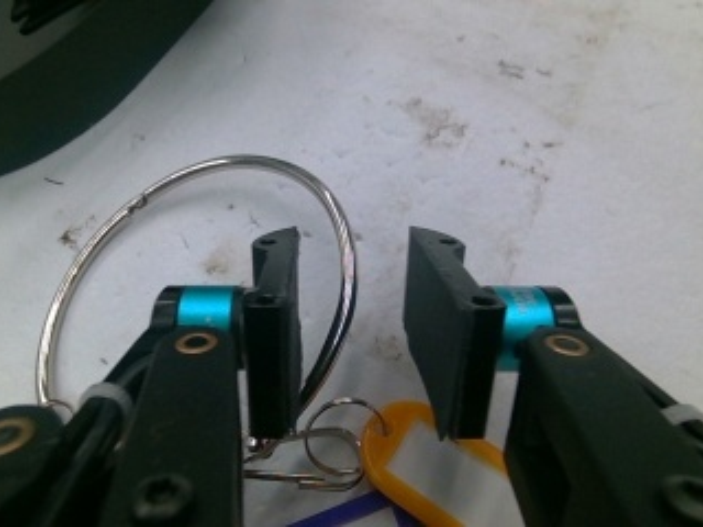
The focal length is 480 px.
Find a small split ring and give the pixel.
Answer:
(330, 438)

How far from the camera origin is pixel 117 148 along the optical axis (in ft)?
0.504

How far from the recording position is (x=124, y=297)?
129mm

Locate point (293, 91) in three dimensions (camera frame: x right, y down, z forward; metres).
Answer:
(-0.020, -0.057, 0.157)

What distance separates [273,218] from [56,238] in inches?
2.74

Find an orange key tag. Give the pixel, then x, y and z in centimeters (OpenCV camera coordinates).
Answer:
(396, 451), at (0.9, 4.0, 10.3)

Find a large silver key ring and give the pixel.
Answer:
(233,161)

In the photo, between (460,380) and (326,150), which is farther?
(326,150)

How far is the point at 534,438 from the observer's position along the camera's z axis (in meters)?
0.068

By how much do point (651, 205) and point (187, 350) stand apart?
0.390 ft

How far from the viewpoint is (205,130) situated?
0.153m

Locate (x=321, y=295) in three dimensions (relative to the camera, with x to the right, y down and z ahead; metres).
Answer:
(-0.008, 0.008, 0.124)

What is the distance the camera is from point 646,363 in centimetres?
11.0

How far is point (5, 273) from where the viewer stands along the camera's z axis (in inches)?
5.37

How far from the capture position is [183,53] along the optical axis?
0.171 m

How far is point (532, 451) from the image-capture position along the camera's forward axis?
6.9cm

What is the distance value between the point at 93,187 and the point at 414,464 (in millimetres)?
126

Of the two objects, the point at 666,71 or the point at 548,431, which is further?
the point at 666,71

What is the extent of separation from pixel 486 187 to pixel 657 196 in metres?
0.042
